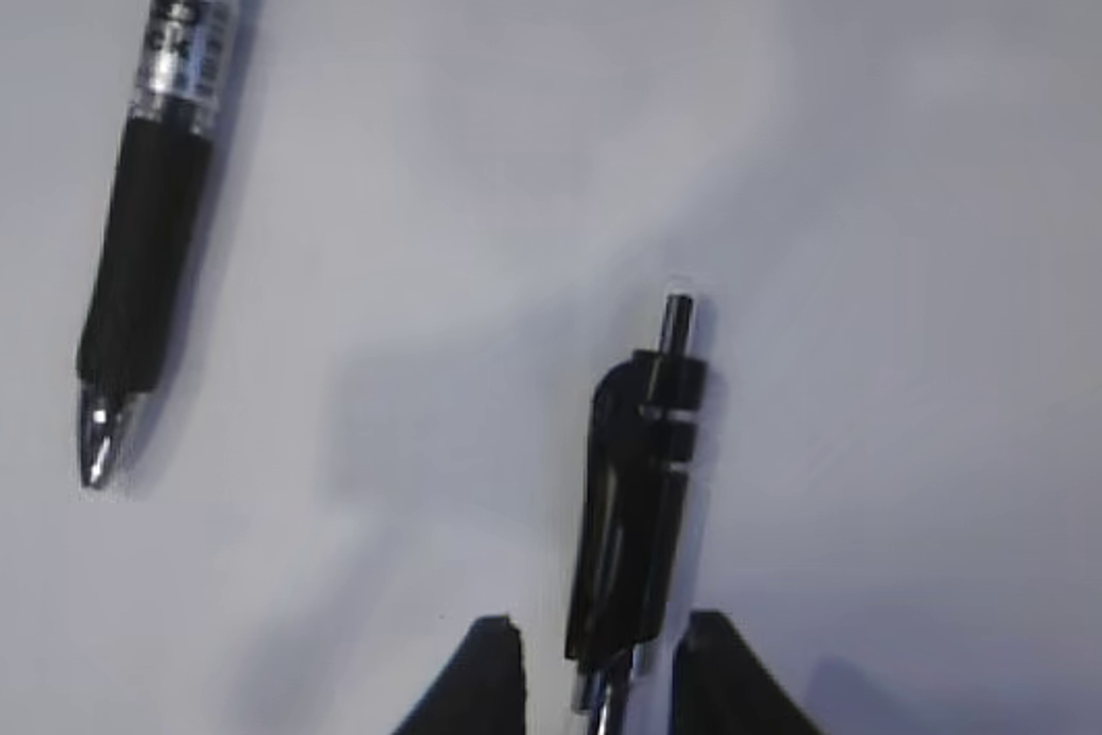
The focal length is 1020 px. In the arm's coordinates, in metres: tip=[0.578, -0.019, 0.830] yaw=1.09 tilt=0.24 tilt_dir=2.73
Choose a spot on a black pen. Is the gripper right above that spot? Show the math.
Black pen: at (629, 511)
Where the gripper would land: (593, 560)
Offset right in the picture ≈ 0.005 m
Offset up in the picture ≈ 0.007 m
Picture right, in the arm's axes = (cos(yaw), sin(yaw)) = (cos(1.09), sin(1.09)) = (0.462, 0.887)
Picture up, in the arm's axes = (-sin(yaw), cos(yaw)) = (-0.887, 0.462)
Move = offset right × picture right + offset up × picture up = 0.005 × (0.462, 0.887) + 0.007 × (-0.887, 0.462) = (-0.004, 0.008) m
Target = tip + move = (0.578, -0.019) + (-0.004, 0.008) = (0.574, -0.011) m
Distance to move = √((-0.004)² + 0.008²) = 0.009 m
Lined up (within 0.02 m)? 0.009 < 0.02, so yes
